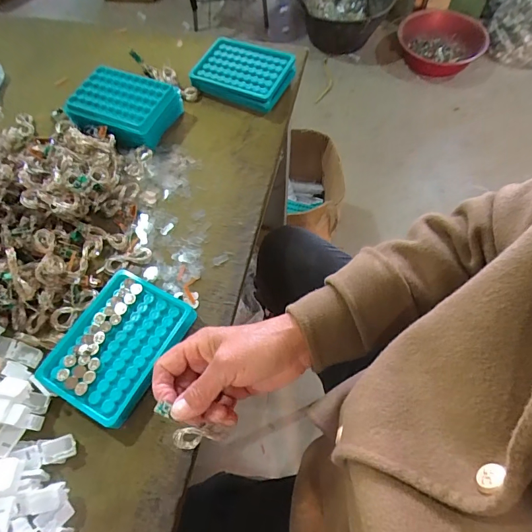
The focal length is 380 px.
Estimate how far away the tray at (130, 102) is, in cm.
51.7
